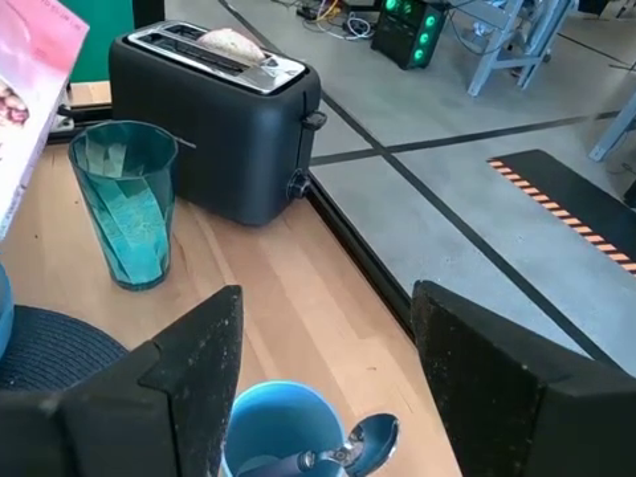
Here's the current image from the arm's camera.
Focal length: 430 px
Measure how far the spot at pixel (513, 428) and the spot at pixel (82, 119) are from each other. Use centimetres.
~70.0 cm
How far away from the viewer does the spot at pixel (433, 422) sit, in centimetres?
Maybe 39.9 cm.
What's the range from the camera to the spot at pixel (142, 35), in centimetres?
The depth is 47.4 cm.
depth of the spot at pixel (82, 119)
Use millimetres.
The depth is 616 mm.
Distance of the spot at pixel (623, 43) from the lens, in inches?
Depth: 181.5 in.
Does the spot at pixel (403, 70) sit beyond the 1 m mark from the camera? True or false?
True
